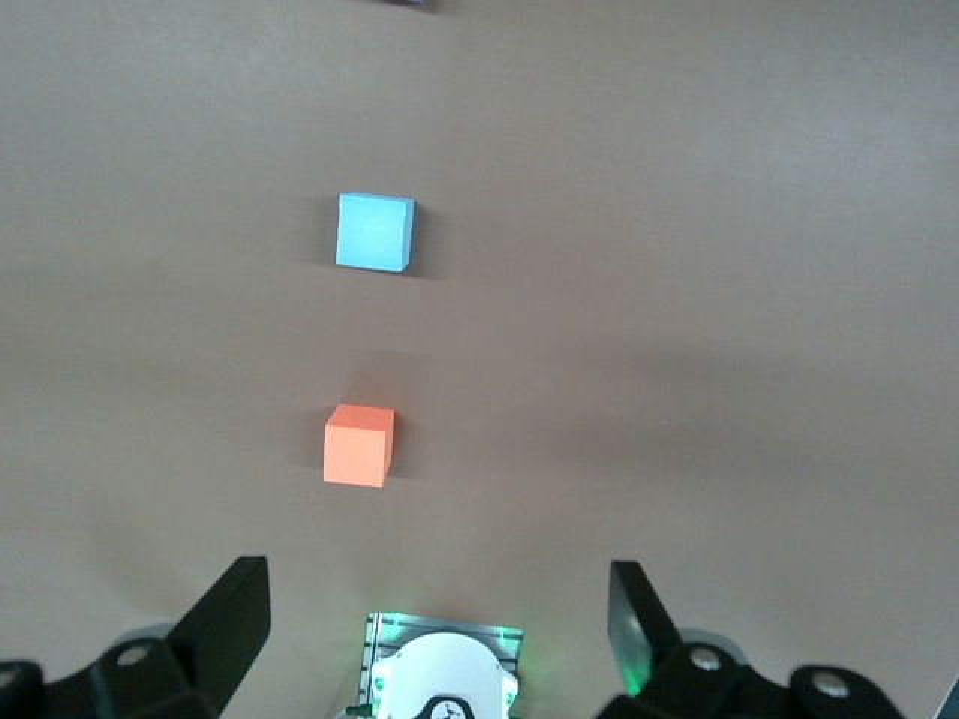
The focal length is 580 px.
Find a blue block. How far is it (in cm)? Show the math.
Pixel: (376, 232)
Endpoints: (337, 229), (411, 236)
Size in the image = √((411 - 337)² + (236 - 229)²) = 74 px
Real size ≈ 6.7 cm
Depth = focal length · real size / size in the image = 580 · 6.7 / 74 = 52.5 cm
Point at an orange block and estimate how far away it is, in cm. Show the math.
Pixel: (357, 448)
Endpoints: (354, 484), (362, 407)
Size in the image = √((362 - 354)² + (484 - 407)²) = 77 px
Real size ≈ 8.1 cm
Depth = focal length · real size / size in the image = 580 · 8.1 / 77 = 61.0 cm
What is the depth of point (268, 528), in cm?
67.1
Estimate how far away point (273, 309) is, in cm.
59.2
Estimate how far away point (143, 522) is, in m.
0.668
